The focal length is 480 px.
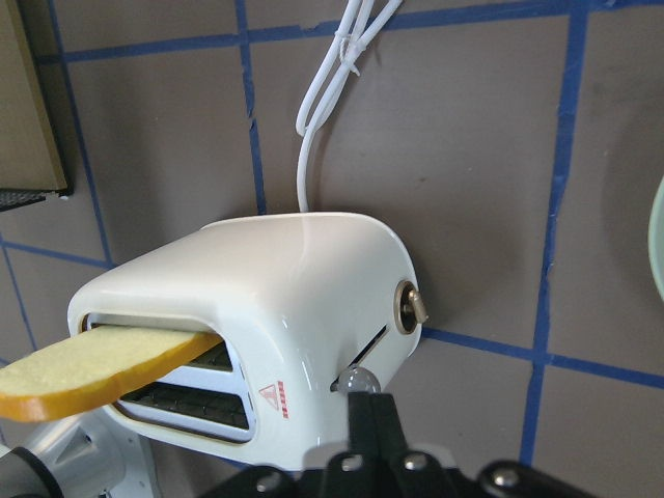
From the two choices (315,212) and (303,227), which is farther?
(315,212)

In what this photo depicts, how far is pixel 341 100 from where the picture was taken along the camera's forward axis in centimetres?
36.6

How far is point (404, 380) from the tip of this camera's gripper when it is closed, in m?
0.277

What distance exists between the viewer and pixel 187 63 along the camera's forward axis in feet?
1.393

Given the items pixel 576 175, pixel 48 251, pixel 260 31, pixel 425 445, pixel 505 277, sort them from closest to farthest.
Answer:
pixel 576 175
pixel 505 277
pixel 260 31
pixel 425 445
pixel 48 251

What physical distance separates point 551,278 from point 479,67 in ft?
0.499

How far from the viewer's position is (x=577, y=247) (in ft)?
1.051

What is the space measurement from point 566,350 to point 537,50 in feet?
0.680

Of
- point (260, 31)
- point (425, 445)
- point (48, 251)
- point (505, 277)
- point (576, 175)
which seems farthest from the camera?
point (48, 251)

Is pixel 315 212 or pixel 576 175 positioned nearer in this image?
pixel 576 175

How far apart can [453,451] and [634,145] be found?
292mm

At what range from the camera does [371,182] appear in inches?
14.86

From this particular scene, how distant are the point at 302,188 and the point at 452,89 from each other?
140 millimetres

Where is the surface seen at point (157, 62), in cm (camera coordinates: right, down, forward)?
(-16.7, -16.9, 44.1)

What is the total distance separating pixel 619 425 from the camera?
1.136ft

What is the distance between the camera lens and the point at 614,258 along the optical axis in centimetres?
31.1

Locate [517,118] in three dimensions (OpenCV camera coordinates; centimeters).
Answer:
(11.6, -8.3, 31.2)

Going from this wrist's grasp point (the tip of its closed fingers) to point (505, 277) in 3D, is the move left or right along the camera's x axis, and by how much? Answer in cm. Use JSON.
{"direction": "right", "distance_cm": 11.2}

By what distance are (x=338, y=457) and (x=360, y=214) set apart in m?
0.287

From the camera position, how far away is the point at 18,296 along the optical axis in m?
0.728

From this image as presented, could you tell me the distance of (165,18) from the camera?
1.374ft

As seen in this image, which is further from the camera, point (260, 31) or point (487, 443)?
point (487, 443)

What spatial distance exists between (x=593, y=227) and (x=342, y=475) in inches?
10.60

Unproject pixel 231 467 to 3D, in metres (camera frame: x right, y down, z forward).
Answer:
(-0.134, 0.279, 0.603)

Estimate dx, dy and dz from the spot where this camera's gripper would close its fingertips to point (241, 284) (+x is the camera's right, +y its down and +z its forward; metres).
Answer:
(-0.067, -0.038, 0.117)

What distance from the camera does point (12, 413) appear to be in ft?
0.796

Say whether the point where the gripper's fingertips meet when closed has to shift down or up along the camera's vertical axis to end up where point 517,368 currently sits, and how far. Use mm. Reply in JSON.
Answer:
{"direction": "down", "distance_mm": 35}
